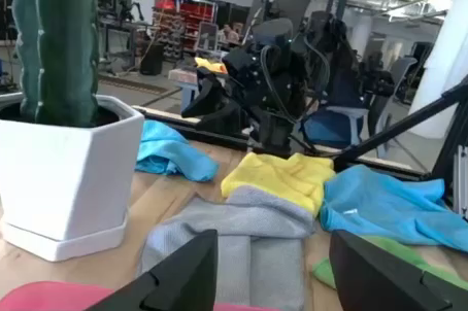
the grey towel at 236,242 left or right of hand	left
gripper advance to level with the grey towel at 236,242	24.5cm
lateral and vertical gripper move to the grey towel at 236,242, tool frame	left 2.6cm and down 13.5cm
